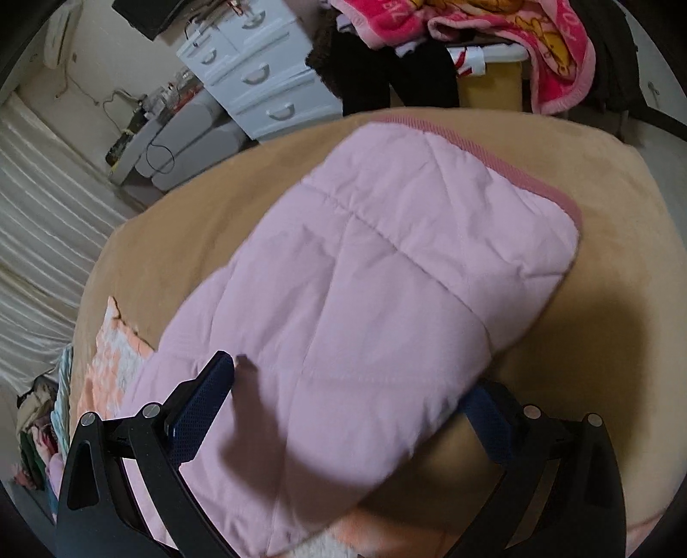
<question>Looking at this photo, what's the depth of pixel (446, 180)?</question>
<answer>About 11.1 centimeters</answer>
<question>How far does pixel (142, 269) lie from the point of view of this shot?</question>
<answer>About 31.2 centimeters</answer>
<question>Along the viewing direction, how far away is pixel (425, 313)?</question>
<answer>About 8.8 centimeters</answer>
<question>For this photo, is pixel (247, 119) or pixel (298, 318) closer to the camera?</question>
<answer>Pixel (298, 318)</answer>
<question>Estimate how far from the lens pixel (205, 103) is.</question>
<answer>About 84.1 centimeters</answer>
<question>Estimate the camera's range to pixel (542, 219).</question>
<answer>About 8.9 centimeters</answer>
